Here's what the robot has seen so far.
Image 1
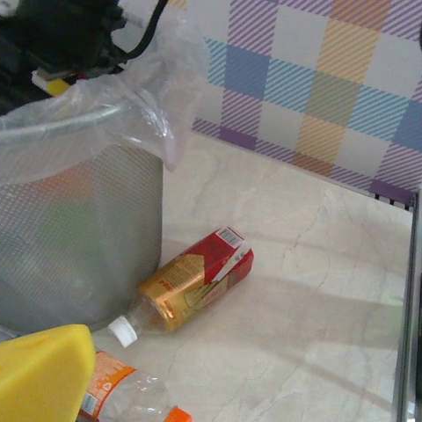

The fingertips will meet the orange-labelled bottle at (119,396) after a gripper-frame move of 0.127 m left, 0.207 m down and 0.133 m forward.
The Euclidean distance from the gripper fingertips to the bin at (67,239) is 0.252 m.
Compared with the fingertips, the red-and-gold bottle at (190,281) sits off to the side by 0.082 m left.
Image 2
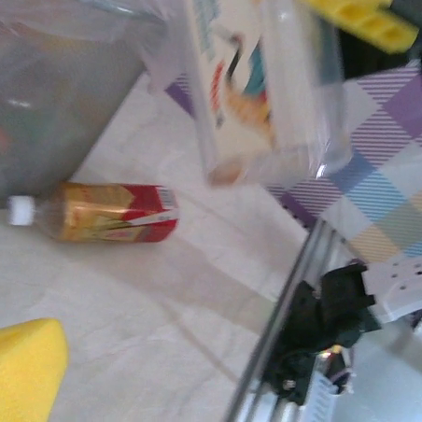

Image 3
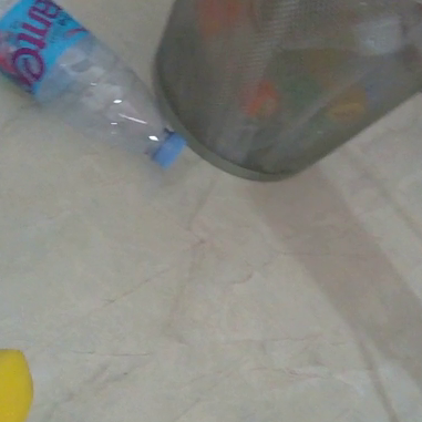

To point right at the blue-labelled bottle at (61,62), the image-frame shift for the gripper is up.
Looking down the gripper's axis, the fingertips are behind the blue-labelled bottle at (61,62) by 0.271 m.
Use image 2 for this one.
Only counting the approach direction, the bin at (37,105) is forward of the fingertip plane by 0.234 m.
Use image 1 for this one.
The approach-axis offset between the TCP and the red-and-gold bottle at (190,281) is 0.245 m.
